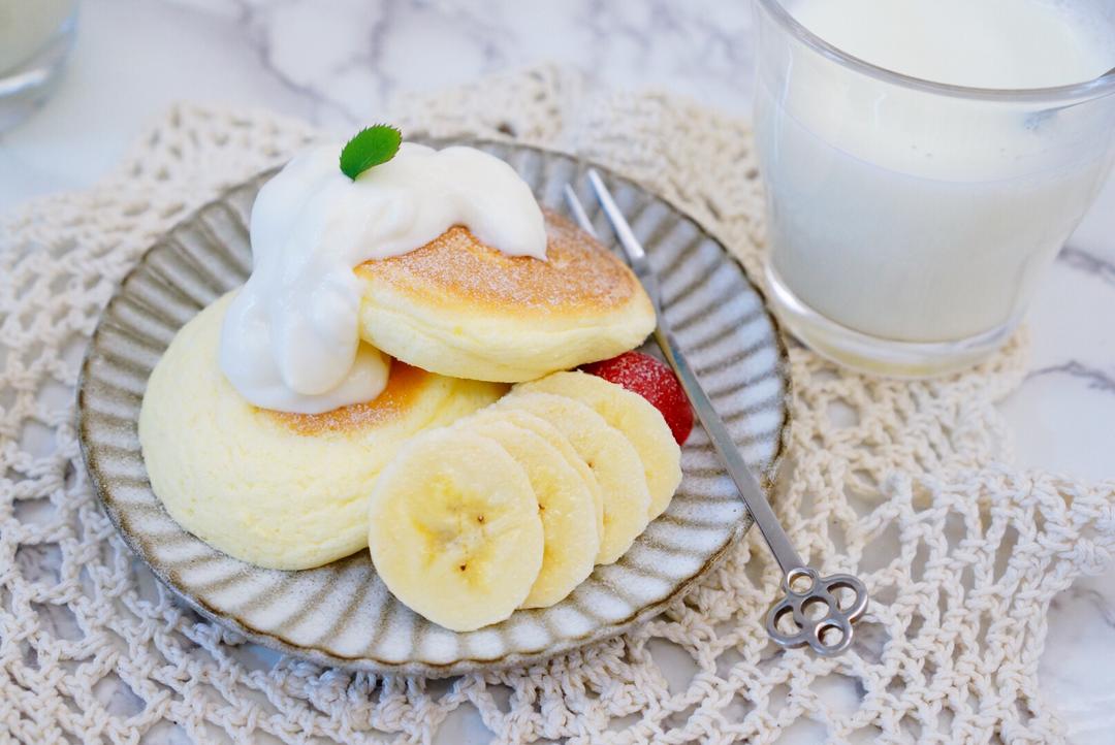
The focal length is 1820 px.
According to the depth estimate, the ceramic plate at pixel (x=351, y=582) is 0.40 m from the camera.
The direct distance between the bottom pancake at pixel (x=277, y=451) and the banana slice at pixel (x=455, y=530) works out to 0.05 m.
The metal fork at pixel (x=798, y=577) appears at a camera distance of 0.40 m.
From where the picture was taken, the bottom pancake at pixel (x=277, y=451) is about 0.41 m away.
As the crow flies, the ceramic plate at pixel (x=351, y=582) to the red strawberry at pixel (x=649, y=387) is 0.08 m.
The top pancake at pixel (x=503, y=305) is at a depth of 0.41 m.
